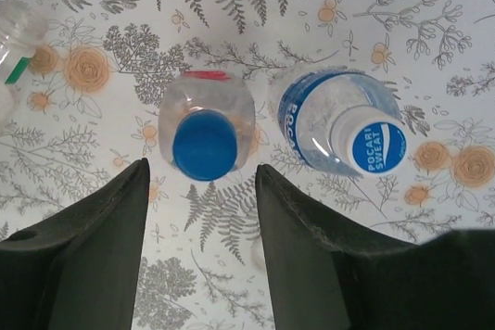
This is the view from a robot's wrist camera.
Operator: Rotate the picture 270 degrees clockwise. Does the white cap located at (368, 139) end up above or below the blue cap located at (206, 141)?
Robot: Above.
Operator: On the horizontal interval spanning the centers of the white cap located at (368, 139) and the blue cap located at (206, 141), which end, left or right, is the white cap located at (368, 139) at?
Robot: Right.
